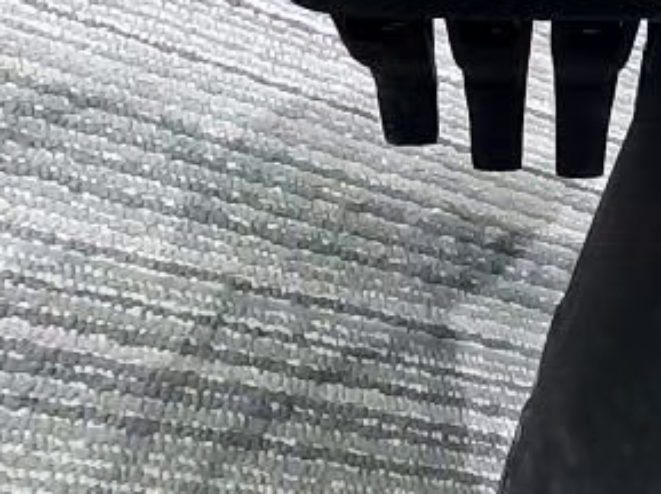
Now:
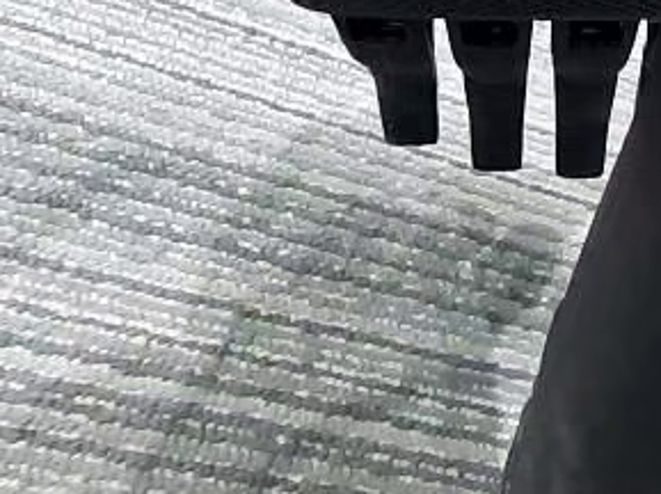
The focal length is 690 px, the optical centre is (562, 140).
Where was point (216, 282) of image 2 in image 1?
[207, 255]
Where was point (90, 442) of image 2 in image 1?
[90, 409]
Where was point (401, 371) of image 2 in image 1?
[388, 341]
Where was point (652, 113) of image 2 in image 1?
on the gripper
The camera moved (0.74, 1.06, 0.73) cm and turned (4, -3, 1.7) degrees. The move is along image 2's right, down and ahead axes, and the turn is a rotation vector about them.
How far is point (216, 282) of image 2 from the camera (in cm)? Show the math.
In image 1: (207, 255)
Lens distortion: small
With the camera's turn undone = (207, 255) rotated by (-4, 3, -1.7) degrees = (251, 312)
Disparity in x = 251 − 216 = 35 px
Pixels from centre = 251 − 562 = -311 px
Depth = (focal length × move right − pixels from centre × move ahead) ÷ disparity = (690 × 0.74 − (-311) × 0.73) ÷ 35 = (510.6 − (-227.03)) ÷ 35 = 737.63 ÷ 35 = 21.1 cm
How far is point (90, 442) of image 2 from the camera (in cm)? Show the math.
In image 1: (90, 409)
Lens distortion: small
With the camera's turn undone = (90, 409) rotated by (-4, 3, -1.7) degrees = (137, 469)
Disparity in x = 137 − 90 = 47 px
Pixels from centre = 137 − 562 = -425 px
Depth = (focal length × move right − pixels from centre × move ahead) ÷ disparity = (690 × 0.74 − (-425) × 0.73) ÷ 47 = (510.6 − (-310.25)) ÷ 47 = 820.85 ÷ 47 = 17.5 cm
